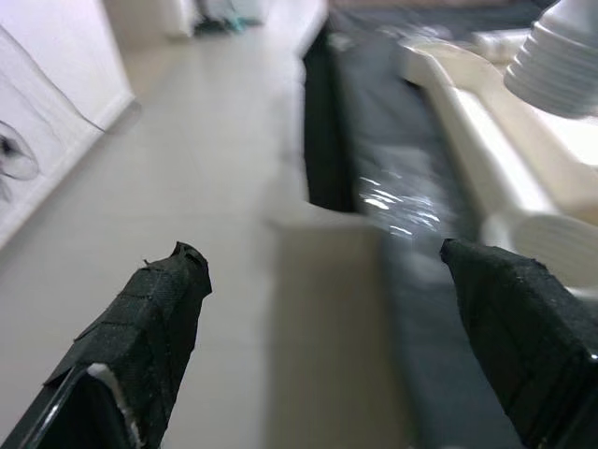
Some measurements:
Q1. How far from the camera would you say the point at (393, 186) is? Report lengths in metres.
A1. The point at (393, 186) has a depth from the camera of 0.293 metres.

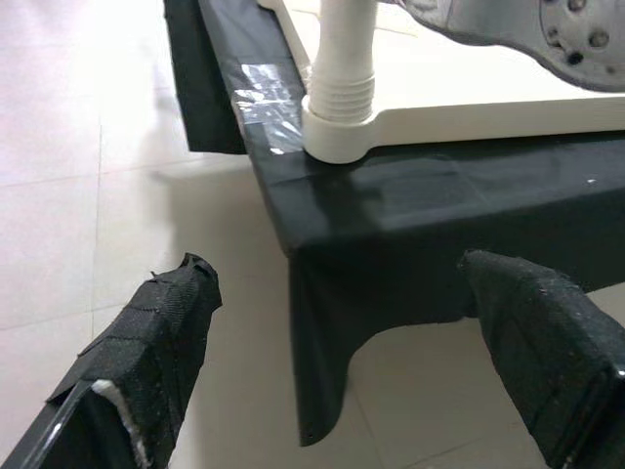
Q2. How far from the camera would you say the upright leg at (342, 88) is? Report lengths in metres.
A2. The upright leg at (342, 88) has a depth from the camera of 0.255 metres.

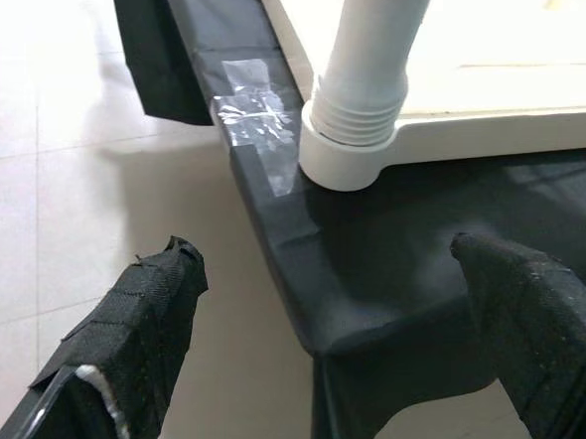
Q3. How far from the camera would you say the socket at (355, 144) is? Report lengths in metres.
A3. The socket at (355, 144) has a depth from the camera of 0.224 metres.

